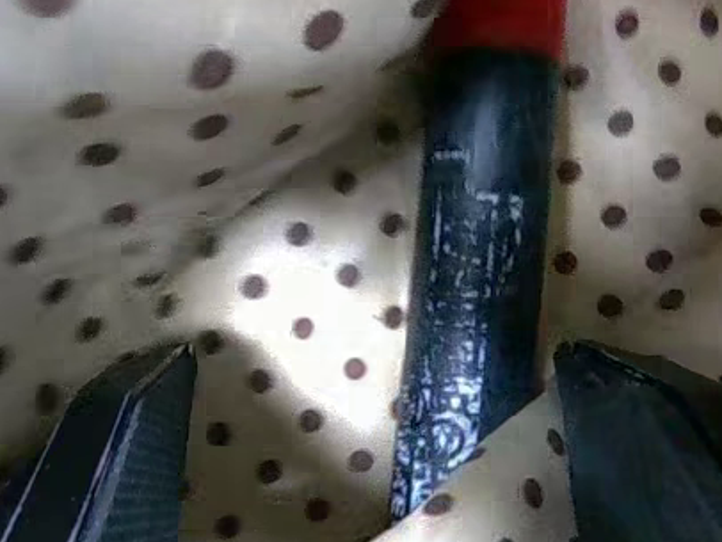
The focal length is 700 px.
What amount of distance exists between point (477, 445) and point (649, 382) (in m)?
0.025

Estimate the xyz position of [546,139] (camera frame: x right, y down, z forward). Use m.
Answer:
(0.026, -0.018, 0.102)

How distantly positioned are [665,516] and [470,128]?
5.5 centimetres

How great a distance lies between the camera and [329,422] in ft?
0.349

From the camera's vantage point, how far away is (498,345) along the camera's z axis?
98 mm

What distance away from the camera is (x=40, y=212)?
7.1cm

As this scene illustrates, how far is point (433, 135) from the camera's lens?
0.103 m

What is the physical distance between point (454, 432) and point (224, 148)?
0.049 meters

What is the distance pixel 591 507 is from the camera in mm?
88

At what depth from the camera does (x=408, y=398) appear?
0.100m

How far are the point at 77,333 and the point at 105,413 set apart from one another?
15 millimetres

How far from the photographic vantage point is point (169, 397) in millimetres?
94

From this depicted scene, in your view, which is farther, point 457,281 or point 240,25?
point 457,281

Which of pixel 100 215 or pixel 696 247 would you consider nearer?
pixel 100 215

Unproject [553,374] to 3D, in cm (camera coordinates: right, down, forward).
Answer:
(2.8, 1.5, 10.4)

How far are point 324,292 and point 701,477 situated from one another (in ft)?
0.190

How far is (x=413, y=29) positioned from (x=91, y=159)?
39 mm

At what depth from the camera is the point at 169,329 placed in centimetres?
10.3

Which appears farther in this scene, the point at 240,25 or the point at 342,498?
the point at 342,498

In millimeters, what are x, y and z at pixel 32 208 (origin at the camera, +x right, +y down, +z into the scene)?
(-34, -6, 70)

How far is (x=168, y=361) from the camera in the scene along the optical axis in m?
0.094
